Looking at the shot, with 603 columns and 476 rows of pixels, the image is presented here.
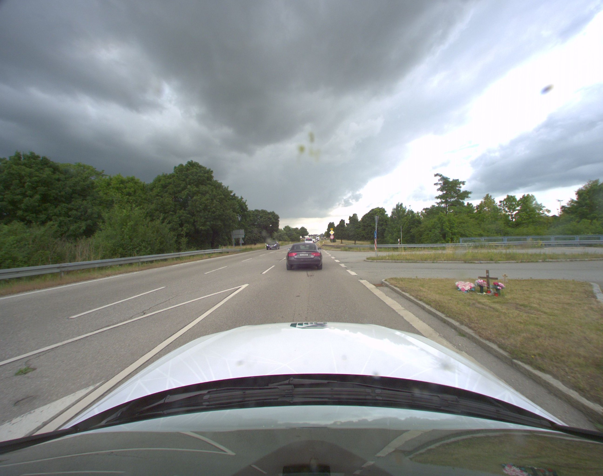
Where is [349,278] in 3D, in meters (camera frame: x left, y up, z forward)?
(-1.70, -1.59, 8.71)

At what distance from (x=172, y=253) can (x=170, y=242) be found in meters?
2.60

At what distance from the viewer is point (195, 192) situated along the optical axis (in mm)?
26961

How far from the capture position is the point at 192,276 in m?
9.98

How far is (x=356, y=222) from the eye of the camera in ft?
242

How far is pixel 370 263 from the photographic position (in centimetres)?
1378

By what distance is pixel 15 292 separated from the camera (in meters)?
6.95

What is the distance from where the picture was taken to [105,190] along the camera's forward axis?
97.7 feet

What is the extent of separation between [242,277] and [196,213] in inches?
814

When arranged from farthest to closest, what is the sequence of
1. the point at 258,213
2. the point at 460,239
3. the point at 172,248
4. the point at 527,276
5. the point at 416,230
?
the point at 258,213, the point at 416,230, the point at 460,239, the point at 172,248, the point at 527,276

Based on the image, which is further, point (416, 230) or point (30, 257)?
point (416, 230)

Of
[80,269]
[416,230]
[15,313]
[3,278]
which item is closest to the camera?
[15,313]

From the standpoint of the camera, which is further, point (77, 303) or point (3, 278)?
point (3, 278)

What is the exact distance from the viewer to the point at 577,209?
3230cm

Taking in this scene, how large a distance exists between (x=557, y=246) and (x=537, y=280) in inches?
961

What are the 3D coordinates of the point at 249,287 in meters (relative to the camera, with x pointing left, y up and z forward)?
(1.82, -1.63, 7.37)

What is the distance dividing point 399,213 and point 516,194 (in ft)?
61.6

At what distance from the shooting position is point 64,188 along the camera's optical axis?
69.4 feet

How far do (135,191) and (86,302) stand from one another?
3146 cm

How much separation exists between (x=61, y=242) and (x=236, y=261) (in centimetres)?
881

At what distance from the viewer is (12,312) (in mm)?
4990

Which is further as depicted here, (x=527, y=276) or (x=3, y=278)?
(x=527, y=276)

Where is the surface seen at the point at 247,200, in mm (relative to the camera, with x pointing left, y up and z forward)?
(11366, 6872, 43752)
